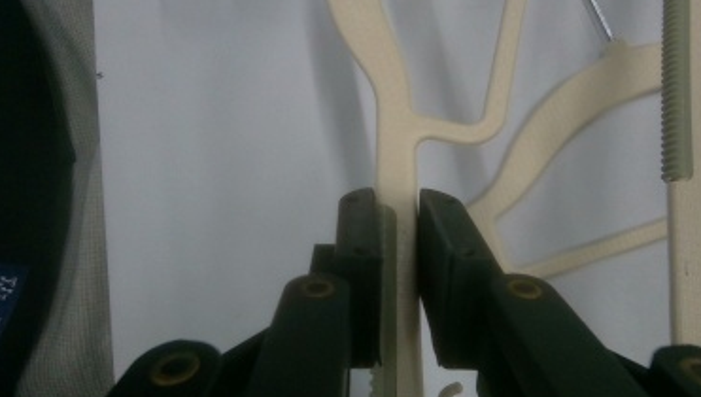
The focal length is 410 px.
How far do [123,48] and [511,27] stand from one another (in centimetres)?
17.4

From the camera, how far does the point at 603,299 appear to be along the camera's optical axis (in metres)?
0.15

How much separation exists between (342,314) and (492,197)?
11.0 cm

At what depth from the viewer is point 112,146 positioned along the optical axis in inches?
7.26

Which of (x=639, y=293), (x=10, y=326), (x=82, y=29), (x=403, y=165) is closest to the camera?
(x=403, y=165)

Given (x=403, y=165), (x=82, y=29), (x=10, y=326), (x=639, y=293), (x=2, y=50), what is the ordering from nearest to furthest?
(x=403, y=165)
(x=639, y=293)
(x=10, y=326)
(x=2, y=50)
(x=82, y=29)

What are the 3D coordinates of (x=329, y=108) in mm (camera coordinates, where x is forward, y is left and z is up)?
(173, 9, 38)

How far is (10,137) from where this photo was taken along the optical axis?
24.1cm

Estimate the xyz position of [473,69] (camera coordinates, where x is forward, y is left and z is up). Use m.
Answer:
(0.168, -0.051, 0.053)

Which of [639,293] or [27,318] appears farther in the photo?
[27,318]

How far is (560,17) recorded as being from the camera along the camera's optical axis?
0.546ft

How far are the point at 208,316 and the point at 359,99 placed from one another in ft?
0.35

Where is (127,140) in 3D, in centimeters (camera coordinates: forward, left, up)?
(18.4, 9.9, 2.6)

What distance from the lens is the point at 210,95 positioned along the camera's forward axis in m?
0.18

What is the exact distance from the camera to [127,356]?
0.17m

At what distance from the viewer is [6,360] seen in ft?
0.76

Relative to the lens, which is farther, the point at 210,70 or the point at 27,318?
the point at 27,318

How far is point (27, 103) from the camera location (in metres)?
0.25

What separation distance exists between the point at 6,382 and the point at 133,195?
0.504ft

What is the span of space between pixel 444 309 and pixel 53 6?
349mm

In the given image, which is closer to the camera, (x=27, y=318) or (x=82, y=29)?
(x=27, y=318)

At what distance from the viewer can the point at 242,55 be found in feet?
0.60

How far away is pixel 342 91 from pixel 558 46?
0.09 meters
